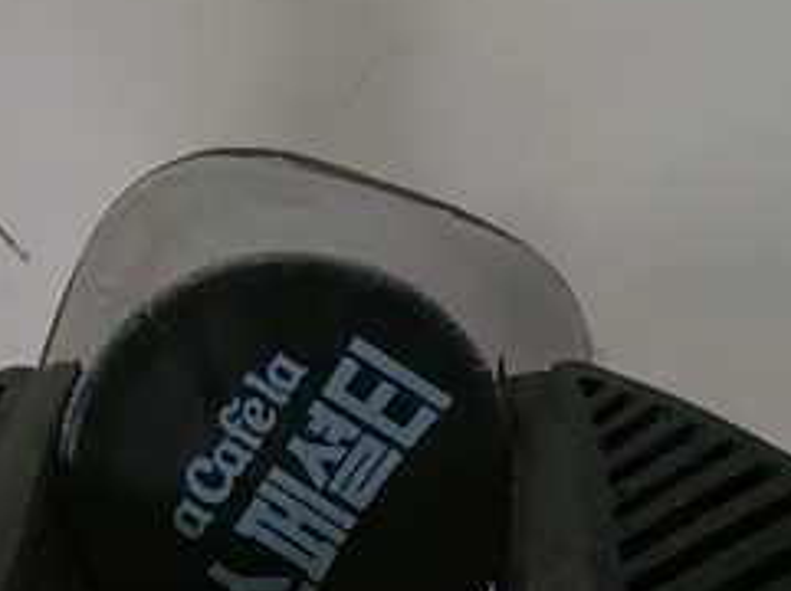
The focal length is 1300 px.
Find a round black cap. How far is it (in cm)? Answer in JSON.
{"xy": [290, 435], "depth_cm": 10.5}
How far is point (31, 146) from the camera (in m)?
0.303
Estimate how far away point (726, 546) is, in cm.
9.2
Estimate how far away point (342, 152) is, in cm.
30.8
